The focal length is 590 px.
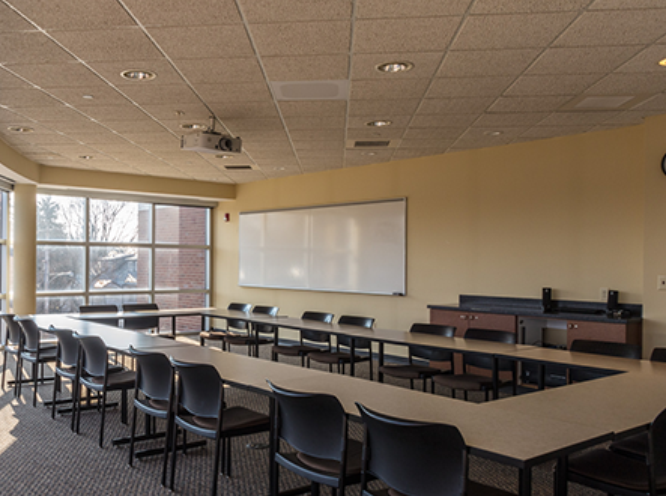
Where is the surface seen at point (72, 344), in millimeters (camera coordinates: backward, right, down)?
(-5259, -2446, 911)

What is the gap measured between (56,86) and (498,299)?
593 cm

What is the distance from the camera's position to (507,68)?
474cm

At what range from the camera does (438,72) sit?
4.79m

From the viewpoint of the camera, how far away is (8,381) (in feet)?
22.3

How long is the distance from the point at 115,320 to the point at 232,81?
4029mm

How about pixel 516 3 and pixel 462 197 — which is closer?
pixel 516 3

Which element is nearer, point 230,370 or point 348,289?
point 230,370

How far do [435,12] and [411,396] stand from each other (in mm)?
2244

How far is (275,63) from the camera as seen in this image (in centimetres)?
446

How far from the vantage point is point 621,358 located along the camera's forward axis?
4.88m

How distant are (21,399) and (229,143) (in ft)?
11.7

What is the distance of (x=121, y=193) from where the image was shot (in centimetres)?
1031

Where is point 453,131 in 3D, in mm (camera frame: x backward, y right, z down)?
(-7073, 1359, -1348)

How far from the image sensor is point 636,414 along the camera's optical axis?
3126mm

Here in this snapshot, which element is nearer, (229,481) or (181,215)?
(229,481)

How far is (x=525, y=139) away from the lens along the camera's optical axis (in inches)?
300

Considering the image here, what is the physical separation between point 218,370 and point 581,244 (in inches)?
203

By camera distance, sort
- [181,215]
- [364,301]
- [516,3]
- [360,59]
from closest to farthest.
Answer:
[516,3]
[360,59]
[364,301]
[181,215]

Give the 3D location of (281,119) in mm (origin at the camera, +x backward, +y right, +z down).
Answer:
(-6282, -565, -1370)

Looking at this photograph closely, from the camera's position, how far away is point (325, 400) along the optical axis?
114 inches

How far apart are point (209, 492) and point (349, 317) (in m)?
3.84

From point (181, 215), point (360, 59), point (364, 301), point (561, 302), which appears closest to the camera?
point (360, 59)
